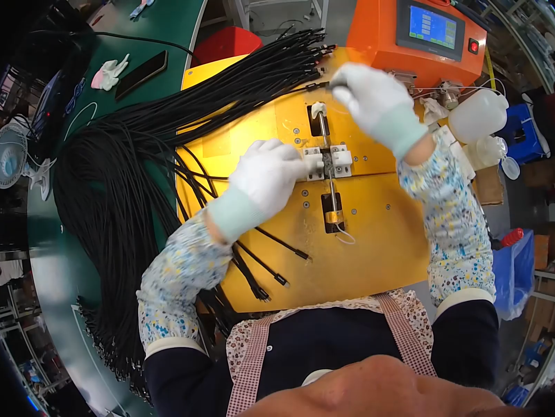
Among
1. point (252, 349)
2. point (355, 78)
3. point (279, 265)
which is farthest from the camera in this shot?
point (279, 265)

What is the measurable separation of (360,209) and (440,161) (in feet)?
0.51

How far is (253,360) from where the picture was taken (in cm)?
19.8

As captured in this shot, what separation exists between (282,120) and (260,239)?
0.20 meters

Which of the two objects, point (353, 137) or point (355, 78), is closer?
point (355, 78)

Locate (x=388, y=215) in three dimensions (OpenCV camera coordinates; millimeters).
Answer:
(177, 10, 310)

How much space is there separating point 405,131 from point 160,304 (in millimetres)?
350

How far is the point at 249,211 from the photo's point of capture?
0.738ft

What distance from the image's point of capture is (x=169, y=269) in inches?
9.36

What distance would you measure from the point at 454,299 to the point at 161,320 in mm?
359

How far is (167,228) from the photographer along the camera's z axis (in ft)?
1.11

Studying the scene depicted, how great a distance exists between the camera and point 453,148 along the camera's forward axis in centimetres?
25.3

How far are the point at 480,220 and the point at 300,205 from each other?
0.26 metres

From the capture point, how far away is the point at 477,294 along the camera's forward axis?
147mm

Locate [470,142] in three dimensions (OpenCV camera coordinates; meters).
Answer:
(0.376, -0.136, 0.276)

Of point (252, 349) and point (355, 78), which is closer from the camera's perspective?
point (355, 78)

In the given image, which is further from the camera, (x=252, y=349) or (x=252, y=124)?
(x=252, y=124)

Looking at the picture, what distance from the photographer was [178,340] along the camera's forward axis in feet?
0.67

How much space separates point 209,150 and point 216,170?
40mm

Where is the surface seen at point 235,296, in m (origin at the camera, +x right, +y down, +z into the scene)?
(-0.069, 0.140, 0.316)

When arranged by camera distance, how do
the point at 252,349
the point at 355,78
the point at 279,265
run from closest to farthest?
the point at 355,78, the point at 252,349, the point at 279,265

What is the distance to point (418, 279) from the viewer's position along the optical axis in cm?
31.4

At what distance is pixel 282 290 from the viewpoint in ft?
1.02
